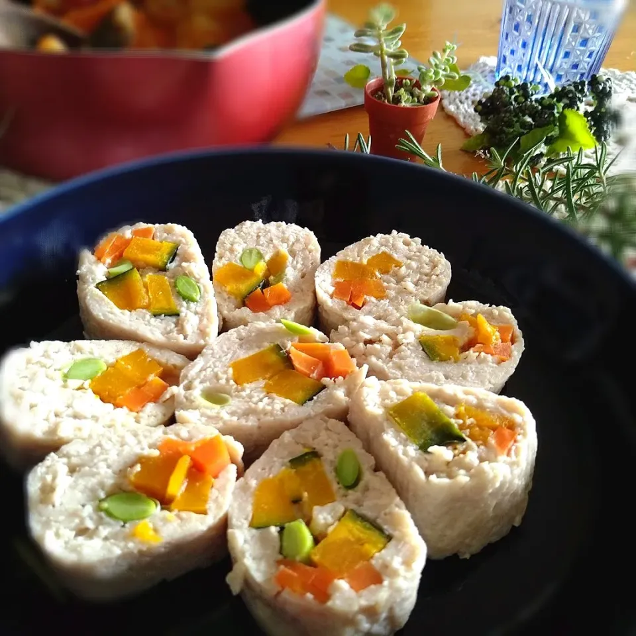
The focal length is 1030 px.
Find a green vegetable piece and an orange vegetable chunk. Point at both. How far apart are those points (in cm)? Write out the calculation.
Green vegetable piece: at (424, 422), depth ≈ 26.1 cm
Orange vegetable chunk: at (142, 395), depth ≈ 27.2 cm
Gap across the image ≈ 7.4 cm
Depth gap = 27.2 - 26.1 = 1.1 cm
Straight-line distance = √(gap across the image² + depth gap²) = √(7.4² + 1.1²) = 7.5 cm
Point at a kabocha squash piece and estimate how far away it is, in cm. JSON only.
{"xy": [350, 544], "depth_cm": 24.0}
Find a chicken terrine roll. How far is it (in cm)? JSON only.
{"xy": [134, 507], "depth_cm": 24.5}
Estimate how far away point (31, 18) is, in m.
0.219
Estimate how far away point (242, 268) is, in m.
0.299
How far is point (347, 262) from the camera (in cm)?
30.1
